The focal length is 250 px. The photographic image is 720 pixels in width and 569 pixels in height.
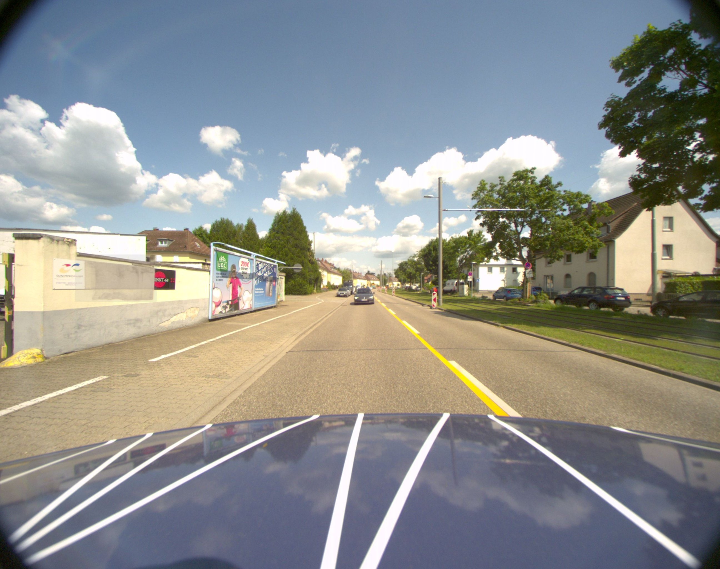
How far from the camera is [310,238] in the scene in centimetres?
4203

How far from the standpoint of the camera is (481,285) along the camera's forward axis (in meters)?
57.4

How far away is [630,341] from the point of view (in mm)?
7934

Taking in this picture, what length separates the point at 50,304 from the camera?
4822 millimetres

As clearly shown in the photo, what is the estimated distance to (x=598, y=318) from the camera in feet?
43.0

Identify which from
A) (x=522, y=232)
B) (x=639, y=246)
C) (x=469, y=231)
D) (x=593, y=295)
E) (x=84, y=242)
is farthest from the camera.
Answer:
(x=469, y=231)

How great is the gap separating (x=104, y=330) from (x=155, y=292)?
1.63m

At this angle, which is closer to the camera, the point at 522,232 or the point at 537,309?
the point at 537,309

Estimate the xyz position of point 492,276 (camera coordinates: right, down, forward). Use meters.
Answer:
(29.81, -2.50, 57.45)

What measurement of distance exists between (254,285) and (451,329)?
33.7ft

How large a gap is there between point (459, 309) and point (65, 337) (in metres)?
18.3

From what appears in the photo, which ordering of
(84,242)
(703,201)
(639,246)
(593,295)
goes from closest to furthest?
(703,201)
(84,242)
(593,295)
(639,246)

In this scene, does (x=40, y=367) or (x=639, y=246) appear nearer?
(x=40, y=367)

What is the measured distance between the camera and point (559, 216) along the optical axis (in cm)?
2294

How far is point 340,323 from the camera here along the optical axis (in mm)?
11610

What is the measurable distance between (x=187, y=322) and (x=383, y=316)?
875 centimetres

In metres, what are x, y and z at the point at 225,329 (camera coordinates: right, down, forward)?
(-4.98, 1.53, 9.28)

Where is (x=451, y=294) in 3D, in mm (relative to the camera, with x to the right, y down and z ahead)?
(15003, 1183, 42284)

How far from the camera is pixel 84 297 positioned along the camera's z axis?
5.40 m

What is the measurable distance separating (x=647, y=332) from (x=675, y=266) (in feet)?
93.9

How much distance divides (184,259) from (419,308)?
36.2 meters

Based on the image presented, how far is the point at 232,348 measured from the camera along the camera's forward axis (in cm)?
663

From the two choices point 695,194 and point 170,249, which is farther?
point 170,249
